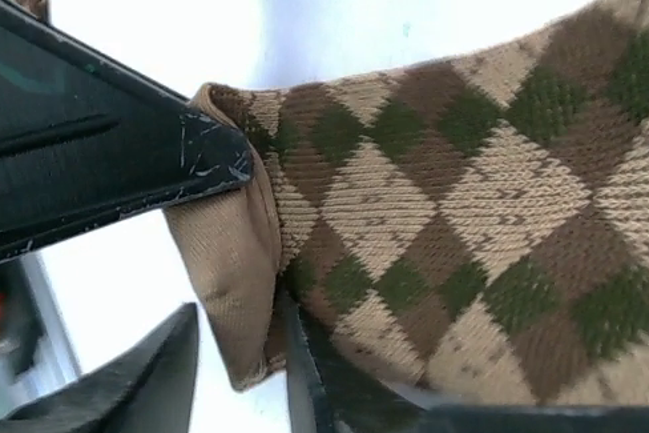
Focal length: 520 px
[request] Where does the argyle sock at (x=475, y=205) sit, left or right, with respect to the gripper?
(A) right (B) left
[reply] A
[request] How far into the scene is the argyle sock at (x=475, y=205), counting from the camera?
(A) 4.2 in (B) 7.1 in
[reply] A
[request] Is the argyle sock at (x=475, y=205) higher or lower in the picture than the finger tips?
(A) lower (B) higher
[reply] B
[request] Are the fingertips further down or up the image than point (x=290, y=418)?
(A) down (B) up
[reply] B
